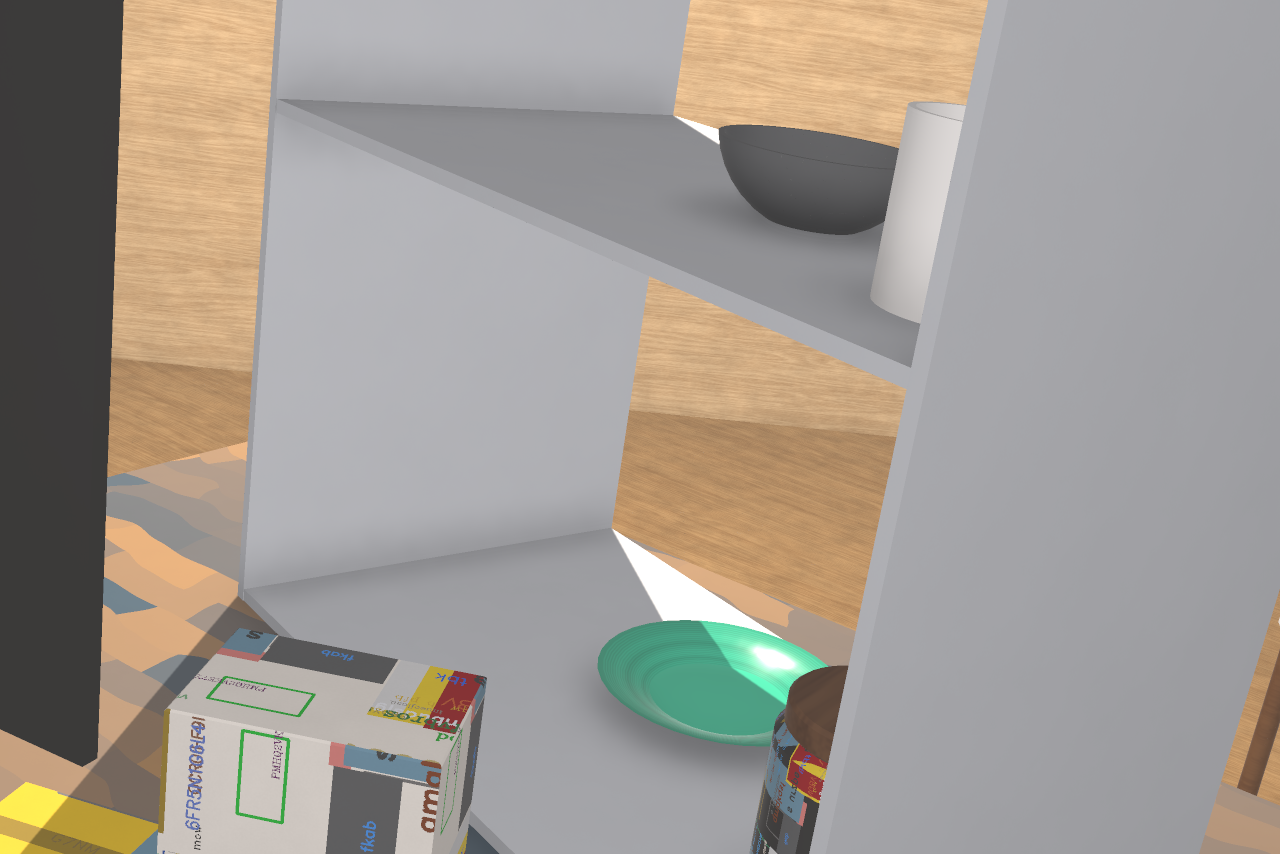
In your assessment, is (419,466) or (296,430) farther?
(419,466)

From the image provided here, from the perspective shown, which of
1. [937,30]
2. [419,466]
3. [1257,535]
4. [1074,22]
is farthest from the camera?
[937,30]

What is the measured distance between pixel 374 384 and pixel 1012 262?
55.4cm

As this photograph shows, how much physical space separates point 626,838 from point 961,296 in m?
0.387

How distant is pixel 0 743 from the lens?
805mm

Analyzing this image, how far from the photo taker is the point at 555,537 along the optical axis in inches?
44.98

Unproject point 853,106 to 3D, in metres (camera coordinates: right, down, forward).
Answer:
(0.524, -0.786, 3.793)

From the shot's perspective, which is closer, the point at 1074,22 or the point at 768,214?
the point at 1074,22

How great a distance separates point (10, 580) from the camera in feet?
1.950

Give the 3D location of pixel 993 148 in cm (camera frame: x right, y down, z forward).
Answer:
(11.6, -9.1, 50.8)

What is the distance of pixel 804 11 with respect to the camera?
145.76 inches

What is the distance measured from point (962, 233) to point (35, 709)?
1.301 feet

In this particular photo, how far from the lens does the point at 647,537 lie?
3.217 m

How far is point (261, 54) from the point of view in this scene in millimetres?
3596

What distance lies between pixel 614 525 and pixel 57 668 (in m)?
2.666

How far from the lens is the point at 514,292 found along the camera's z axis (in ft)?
3.423

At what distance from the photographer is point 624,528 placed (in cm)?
324.5
